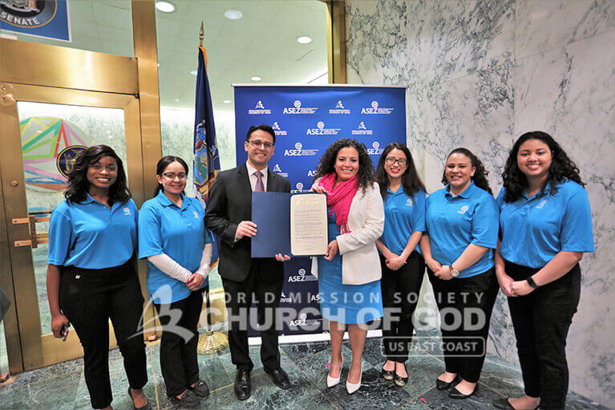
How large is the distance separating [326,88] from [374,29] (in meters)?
1.20

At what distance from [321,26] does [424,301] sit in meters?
3.73

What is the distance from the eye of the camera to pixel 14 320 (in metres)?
2.41

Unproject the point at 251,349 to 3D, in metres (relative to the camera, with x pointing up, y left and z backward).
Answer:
(-1.38, 0.54, -2.78)

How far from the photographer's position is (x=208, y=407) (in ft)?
6.52

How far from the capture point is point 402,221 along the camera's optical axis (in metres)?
2.10

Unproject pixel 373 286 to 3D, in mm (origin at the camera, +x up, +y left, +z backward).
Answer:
(-559, -449, -1990)

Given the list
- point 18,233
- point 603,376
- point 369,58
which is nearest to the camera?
point 603,376

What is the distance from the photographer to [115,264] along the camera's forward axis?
171cm

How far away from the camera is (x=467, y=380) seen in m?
2.06

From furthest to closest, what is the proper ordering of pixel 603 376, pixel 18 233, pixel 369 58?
pixel 369 58 > pixel 18 233 > pixel 603 376

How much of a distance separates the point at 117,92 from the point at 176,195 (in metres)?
1.47

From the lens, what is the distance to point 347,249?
1.87m

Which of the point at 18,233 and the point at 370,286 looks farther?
the point at 18,233

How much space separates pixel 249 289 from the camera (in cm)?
207

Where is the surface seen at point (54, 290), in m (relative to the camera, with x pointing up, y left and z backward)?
(-0.48, 1.43, -1.65)

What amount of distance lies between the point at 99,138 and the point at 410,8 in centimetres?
326

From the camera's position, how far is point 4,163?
231 cm

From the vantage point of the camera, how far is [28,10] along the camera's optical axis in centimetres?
236

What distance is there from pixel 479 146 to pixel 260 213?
1.98 metres

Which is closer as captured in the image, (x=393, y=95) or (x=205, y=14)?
(x=393, y=95)

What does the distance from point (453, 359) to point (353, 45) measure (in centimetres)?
350

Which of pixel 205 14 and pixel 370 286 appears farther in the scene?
pixel 205 14
